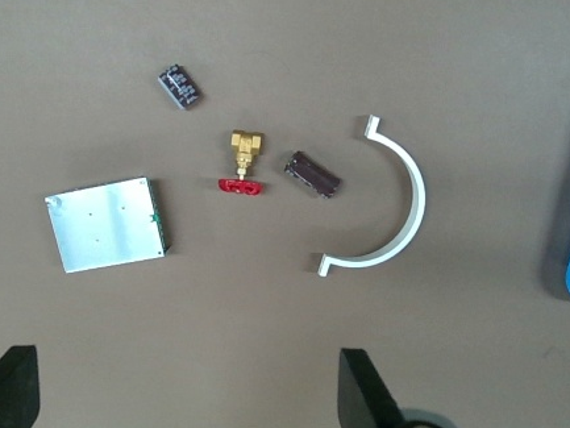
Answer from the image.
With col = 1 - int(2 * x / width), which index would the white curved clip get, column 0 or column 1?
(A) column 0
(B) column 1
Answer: A
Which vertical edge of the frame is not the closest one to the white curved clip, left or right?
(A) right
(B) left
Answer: B
